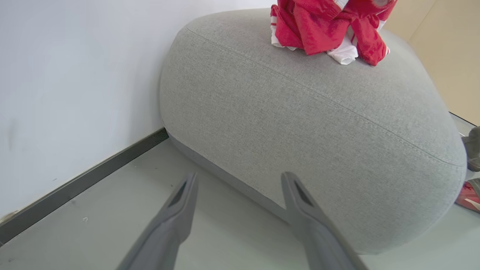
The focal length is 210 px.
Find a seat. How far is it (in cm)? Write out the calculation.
Pixel: (312, 129)
Endpoints: (168, 50), (463, 182)
Size in the image = √((463 − 168)² + (182 − 50)²) = 323 px
True size ≈ 49.4 cm
Depth = focal length × true size ÷ size in the image = 210 × 49.4 ÷ 323 = 32.1 cm
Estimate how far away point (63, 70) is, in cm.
29.5
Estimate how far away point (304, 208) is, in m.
0.08
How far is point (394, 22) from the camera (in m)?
1.42
